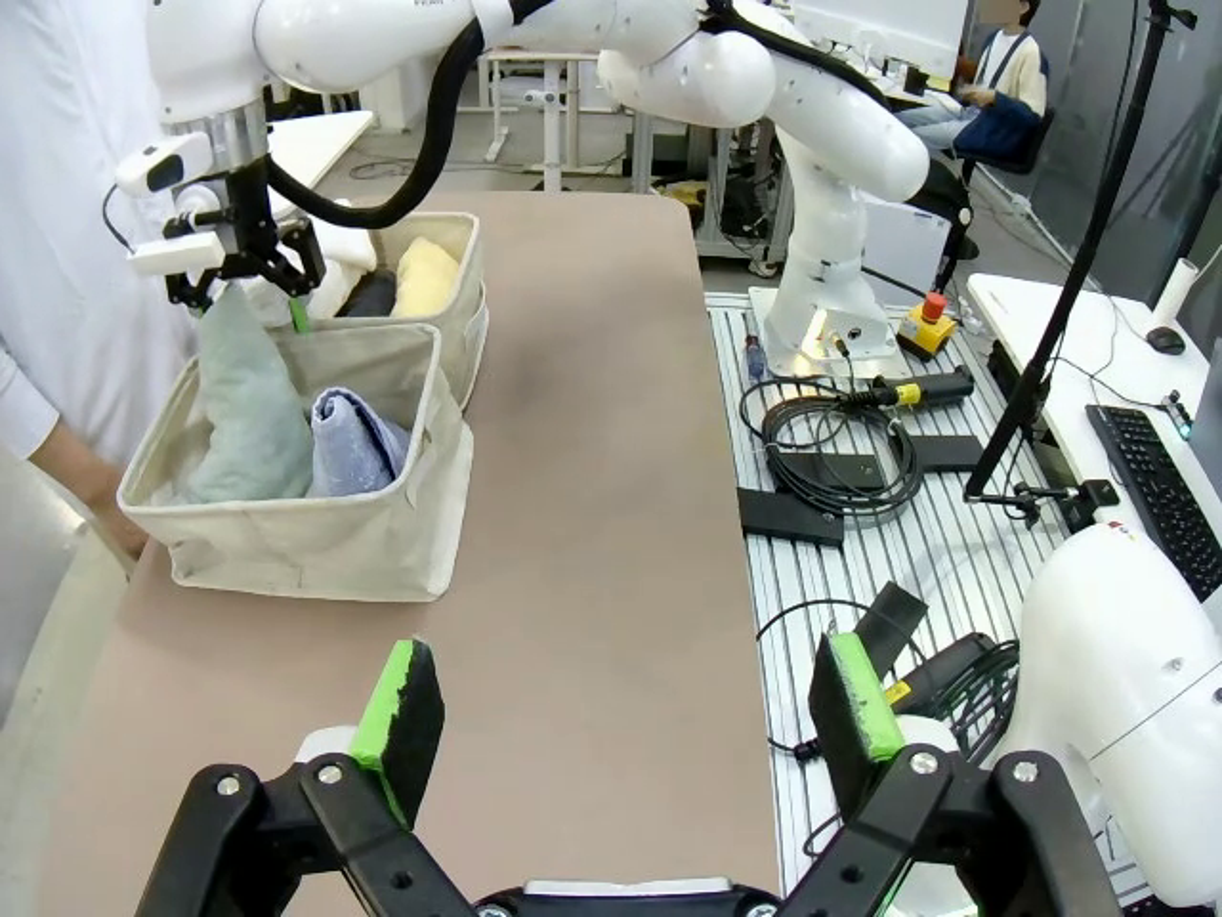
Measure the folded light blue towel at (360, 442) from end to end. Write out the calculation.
True span: about 7.0 cm
Endpoints: (359, 493), (361, 397)
Span in the image = sqrt((361 - 359)^2 + (493 - 397)^2) = 96 px
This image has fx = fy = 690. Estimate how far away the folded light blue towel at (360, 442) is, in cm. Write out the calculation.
Depth = focal length * true span / span in the image = 690 * 7.0 / 96 = 50.3 cm
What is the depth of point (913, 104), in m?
2.10
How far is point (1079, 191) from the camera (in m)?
2.84
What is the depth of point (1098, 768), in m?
0.30
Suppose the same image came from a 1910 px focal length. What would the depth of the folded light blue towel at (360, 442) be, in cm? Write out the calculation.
Depth = focal length * true span / span in the image = 1910 * 7.0 / 96 = 139.3 cm
